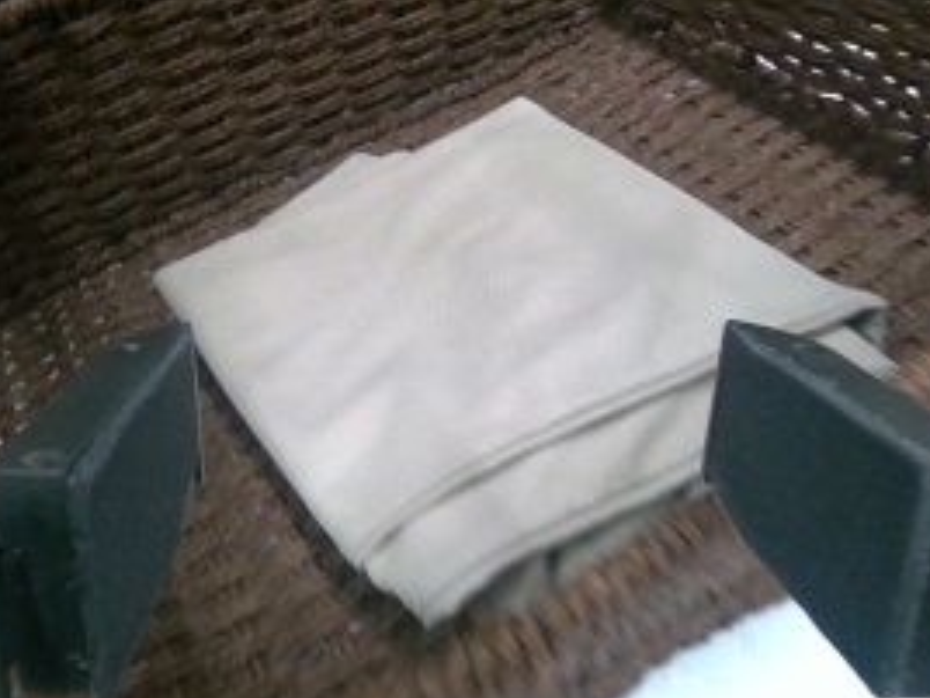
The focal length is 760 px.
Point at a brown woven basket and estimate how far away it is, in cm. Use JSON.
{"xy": [171, 67], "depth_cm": 29.1}
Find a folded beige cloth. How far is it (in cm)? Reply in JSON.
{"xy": [484, 328], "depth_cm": 23.7}
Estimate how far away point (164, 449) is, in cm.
8.6
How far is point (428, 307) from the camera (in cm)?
25.0
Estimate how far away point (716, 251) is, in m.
0.242
